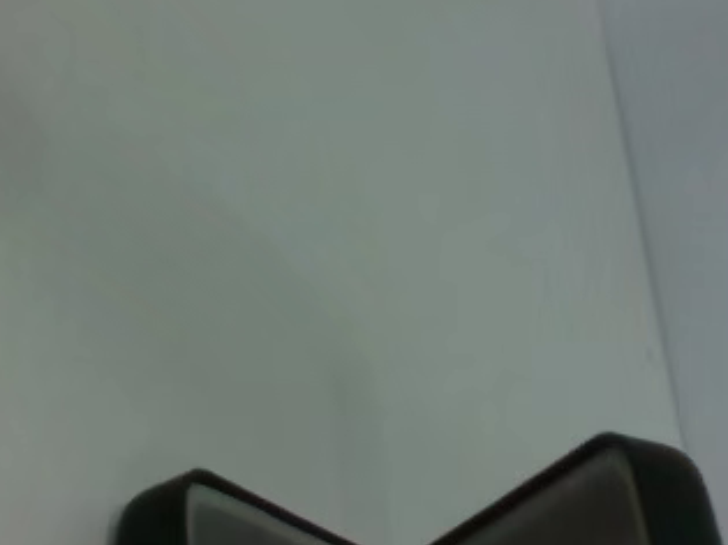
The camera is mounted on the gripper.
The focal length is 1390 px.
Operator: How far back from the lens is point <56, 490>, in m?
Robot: 0.215 m.
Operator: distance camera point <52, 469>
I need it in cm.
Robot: 21.6 cm.
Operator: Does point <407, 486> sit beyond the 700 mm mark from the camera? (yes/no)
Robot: No.
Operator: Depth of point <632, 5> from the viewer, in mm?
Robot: 586 mm.
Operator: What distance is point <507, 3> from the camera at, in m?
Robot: 0.518 m.
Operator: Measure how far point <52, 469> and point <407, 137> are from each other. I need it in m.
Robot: 0.200 m.
